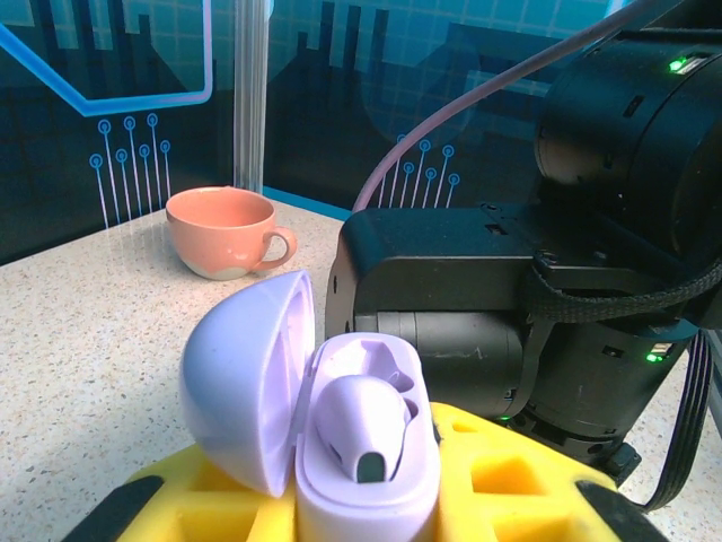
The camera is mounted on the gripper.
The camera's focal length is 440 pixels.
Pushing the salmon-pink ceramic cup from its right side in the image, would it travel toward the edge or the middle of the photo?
the edge
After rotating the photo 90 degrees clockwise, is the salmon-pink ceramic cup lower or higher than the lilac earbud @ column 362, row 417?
higher
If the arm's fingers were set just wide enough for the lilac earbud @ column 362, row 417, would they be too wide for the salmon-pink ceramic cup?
no
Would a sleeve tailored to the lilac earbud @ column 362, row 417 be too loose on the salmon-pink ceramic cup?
no
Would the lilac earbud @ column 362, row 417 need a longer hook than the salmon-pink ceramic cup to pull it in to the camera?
no
